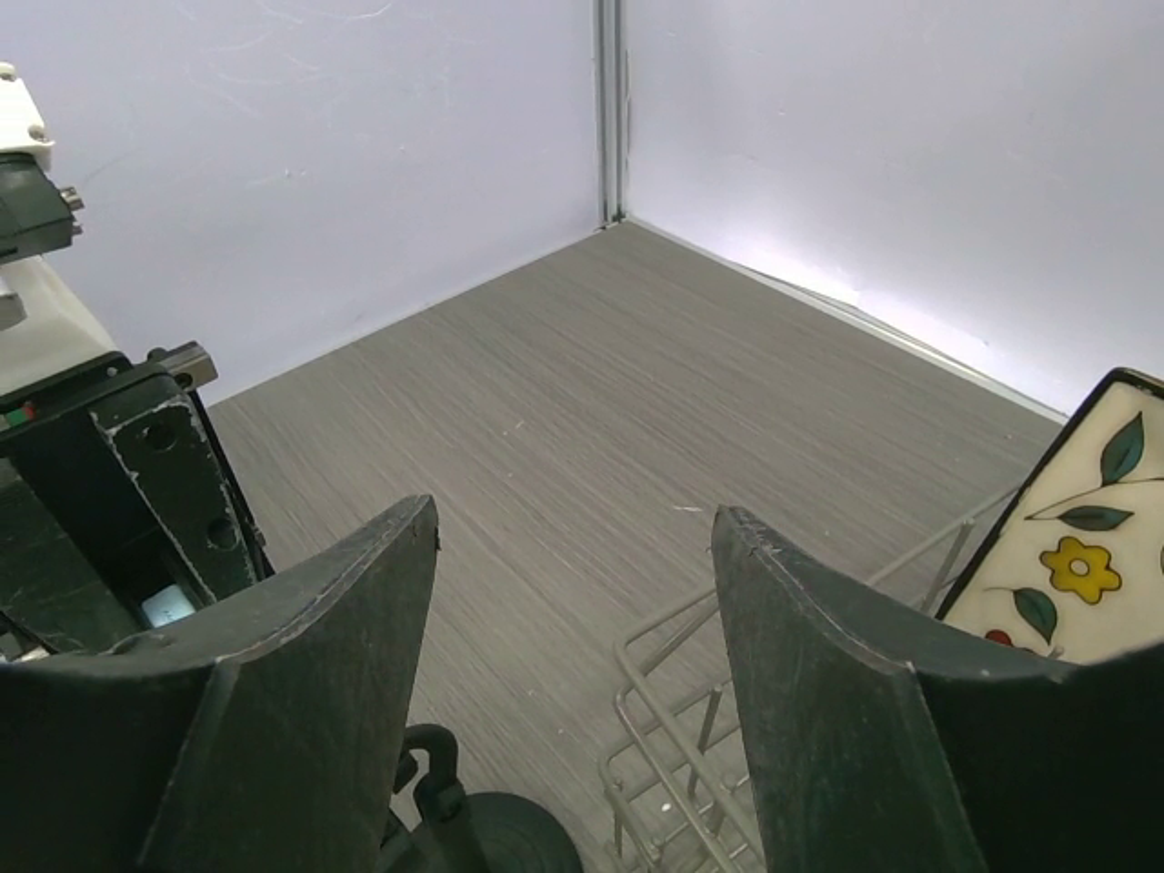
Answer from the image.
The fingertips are 0.335m off the table.
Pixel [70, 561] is 0.316m above the table.
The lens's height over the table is 0.449m.
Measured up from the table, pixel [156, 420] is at 0.337m.
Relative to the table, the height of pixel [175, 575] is 0.290m.
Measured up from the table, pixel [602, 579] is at 0.000m.
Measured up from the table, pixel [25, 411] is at 0.343m.
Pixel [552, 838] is 0.000m above the table.
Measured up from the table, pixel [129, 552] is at 0.297m.
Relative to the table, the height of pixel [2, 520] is 0.332m.
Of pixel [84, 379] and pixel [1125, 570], pixel [84, 379] is higher.
